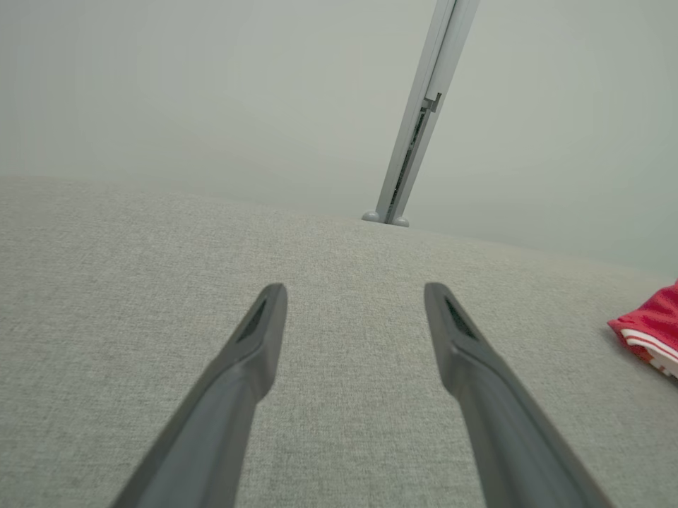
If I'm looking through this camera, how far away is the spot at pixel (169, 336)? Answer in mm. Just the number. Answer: 210
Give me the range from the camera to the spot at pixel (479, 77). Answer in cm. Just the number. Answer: 65.7
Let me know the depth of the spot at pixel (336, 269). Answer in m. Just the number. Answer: 0.306
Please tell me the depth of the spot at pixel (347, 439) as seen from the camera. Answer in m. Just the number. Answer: 0.174
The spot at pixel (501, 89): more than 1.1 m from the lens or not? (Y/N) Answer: N
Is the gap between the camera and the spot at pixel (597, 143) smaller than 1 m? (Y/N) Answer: Y
